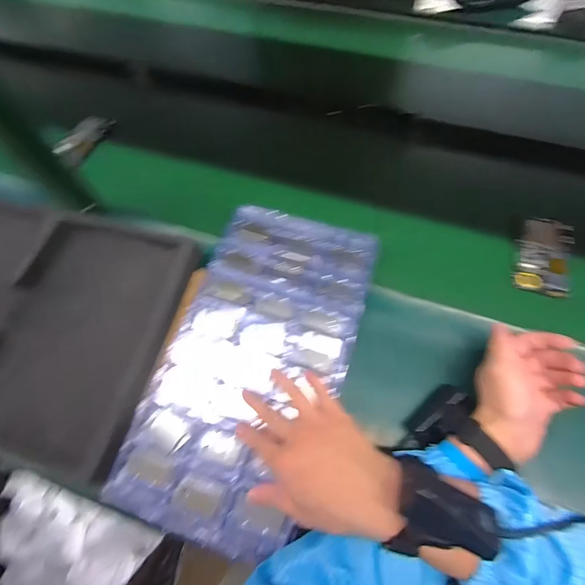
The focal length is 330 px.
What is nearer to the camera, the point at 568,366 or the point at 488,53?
the point at 568,366

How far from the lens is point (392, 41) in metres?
0.75

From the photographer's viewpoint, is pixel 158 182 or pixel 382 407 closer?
pixel 382 407

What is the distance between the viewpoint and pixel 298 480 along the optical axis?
0.953 ft

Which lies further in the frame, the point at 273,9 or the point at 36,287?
the point at 273,9

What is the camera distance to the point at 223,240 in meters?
0.47

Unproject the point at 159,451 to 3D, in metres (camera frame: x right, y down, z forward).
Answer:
(-0.147, 0.175, 0.375)

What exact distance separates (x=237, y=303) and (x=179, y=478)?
20.5 cm

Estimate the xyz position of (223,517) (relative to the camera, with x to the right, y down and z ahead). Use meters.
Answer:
(-0.071, 0.231, 0.349)

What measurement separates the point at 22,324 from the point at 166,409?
234 millimetres

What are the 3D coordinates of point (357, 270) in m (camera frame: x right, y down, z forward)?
(0.085, -0.029, 0.436)

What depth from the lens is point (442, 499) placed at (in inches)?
8.76

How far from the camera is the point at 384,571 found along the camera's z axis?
0.28 m

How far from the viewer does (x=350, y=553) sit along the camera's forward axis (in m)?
0.29

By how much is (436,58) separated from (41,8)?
3.311 ft

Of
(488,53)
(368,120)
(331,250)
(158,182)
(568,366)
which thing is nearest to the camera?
(568,366)

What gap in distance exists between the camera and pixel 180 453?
37.5 centimetres

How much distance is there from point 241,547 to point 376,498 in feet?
0.54

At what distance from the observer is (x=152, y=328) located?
413 mm

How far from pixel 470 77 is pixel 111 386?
0.89 metres

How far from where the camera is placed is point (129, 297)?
45.8 cm

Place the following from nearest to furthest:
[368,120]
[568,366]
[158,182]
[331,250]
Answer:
[568,366]
[331,250]
[158,182]
[368,120]

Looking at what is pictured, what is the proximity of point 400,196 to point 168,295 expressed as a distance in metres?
0.46
